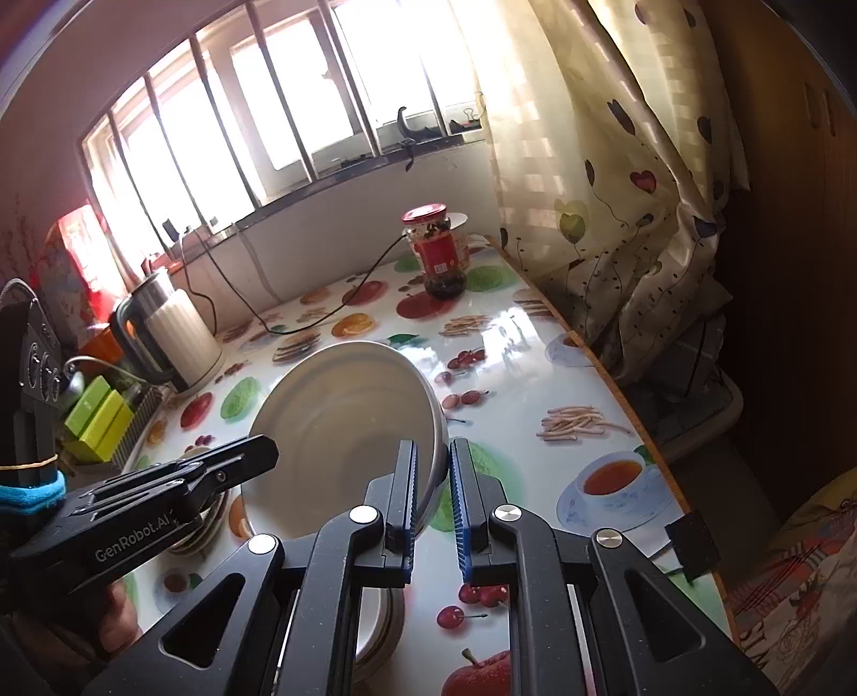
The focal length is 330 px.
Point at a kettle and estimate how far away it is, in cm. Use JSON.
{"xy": [174, 349], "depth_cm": 47.6}
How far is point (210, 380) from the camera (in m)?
0.543
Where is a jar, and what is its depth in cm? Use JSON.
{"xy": [427, 223], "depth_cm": 42.3}
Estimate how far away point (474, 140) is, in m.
0.552
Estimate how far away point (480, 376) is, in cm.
34.9
